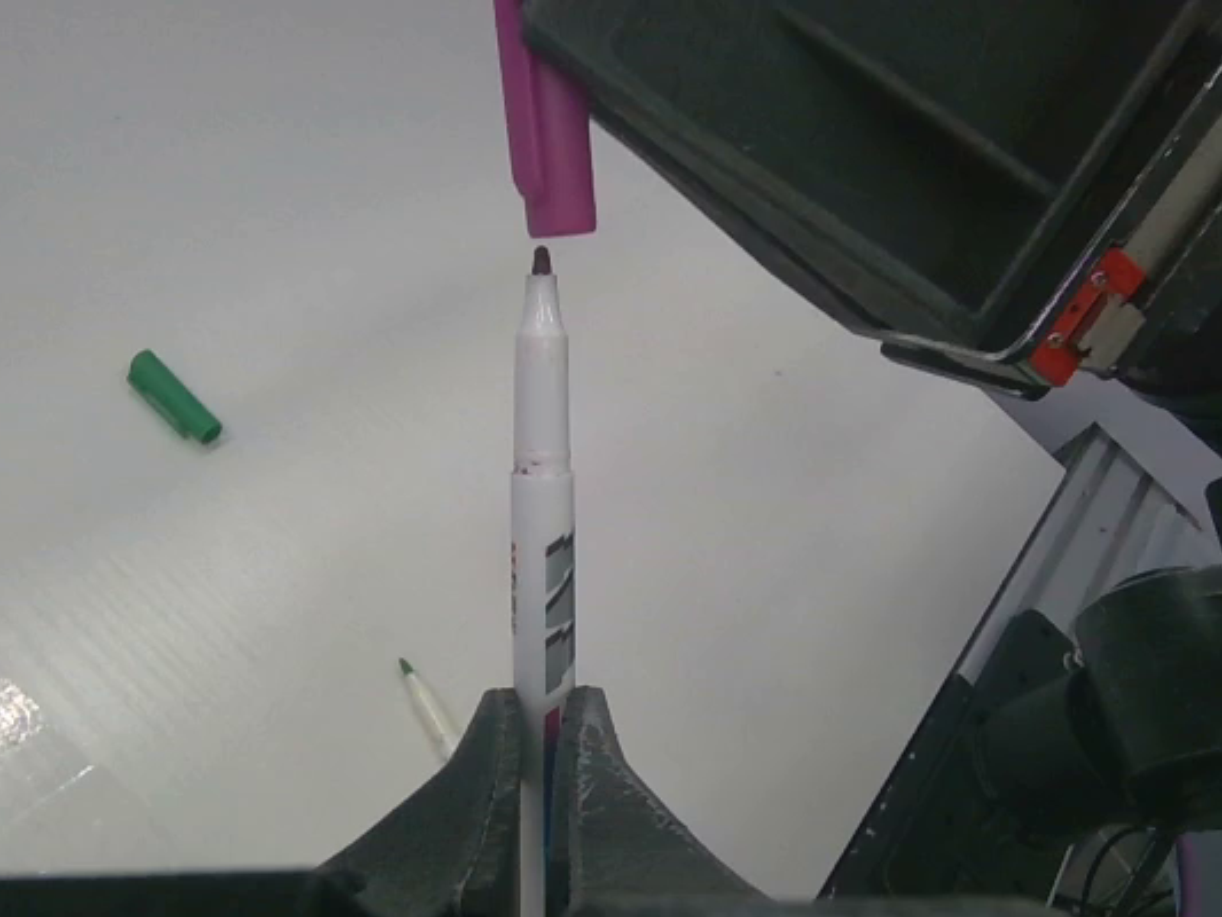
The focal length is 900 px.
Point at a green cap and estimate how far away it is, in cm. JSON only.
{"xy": [175, 397], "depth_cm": 33.6}
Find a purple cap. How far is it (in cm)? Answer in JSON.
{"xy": [549, 138], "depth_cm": 12.8}
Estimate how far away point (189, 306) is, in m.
0.369
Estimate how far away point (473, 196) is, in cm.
47.3
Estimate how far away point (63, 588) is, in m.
0.296
